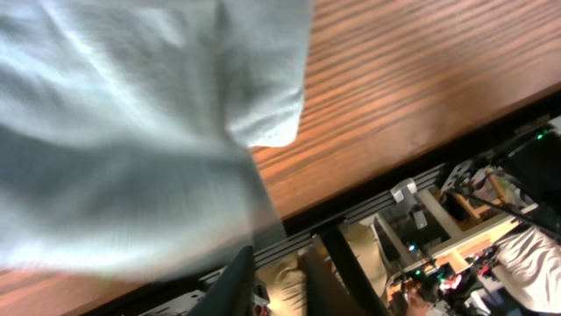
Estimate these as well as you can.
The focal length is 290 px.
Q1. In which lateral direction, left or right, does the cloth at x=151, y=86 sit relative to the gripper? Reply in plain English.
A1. The cloth at x=151, y=86 lies to the gripper's left.

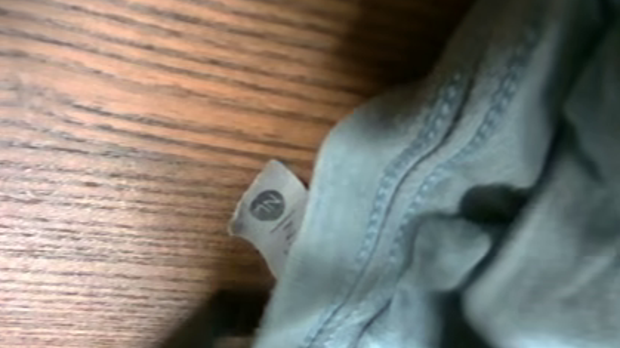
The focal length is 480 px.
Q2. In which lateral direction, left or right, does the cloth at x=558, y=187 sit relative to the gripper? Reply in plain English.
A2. The cloth at x=558, y=187 lies to the gripper's right.

